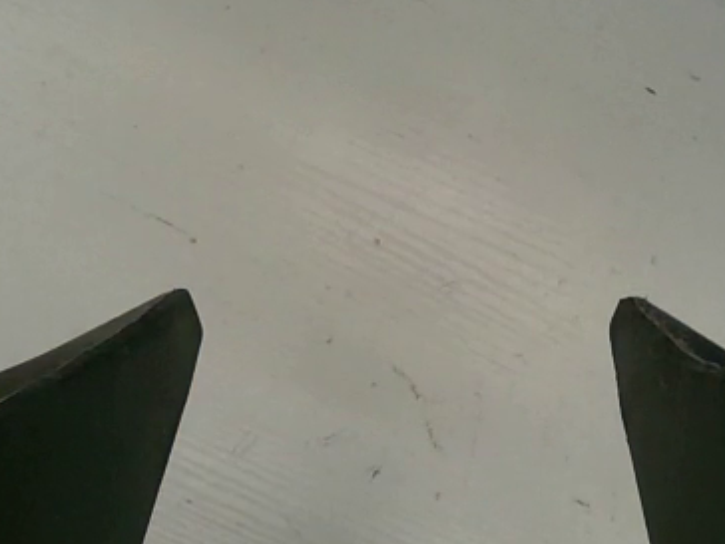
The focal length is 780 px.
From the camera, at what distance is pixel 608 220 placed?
318 mm

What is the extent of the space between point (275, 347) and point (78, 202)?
3.81 inches

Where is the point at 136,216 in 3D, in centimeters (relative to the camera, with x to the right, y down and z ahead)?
(-8.9, -2.2, 31.7)

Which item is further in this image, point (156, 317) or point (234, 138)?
point (234, 138)

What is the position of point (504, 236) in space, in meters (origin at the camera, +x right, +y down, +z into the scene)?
(0.059, -0.015, 0.317)

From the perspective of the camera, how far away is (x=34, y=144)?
320mm

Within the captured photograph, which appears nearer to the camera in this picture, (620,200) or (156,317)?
(156,317)

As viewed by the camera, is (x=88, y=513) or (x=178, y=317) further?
(x=178, y=317)

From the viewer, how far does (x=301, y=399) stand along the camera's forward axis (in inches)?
12.26

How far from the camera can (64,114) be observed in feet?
1.052

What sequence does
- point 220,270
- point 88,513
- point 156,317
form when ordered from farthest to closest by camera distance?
point 220,270 → point 156,317 → point 88,513

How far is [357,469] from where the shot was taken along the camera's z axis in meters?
0.309

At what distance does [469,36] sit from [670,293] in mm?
137

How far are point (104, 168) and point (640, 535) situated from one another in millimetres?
258

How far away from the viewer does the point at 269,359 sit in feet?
1.025

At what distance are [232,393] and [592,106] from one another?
0.189 meters

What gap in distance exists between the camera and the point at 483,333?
0.314 metres

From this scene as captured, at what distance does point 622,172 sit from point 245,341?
0.556 feet

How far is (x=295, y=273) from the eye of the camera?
1.035ft

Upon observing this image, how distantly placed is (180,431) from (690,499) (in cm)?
23.8

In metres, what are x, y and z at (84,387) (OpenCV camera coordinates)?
(-0.036, 0.015, 0.107)

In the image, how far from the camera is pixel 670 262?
1.038 ft

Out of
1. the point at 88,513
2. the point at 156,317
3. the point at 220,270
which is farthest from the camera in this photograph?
the point at 220,270
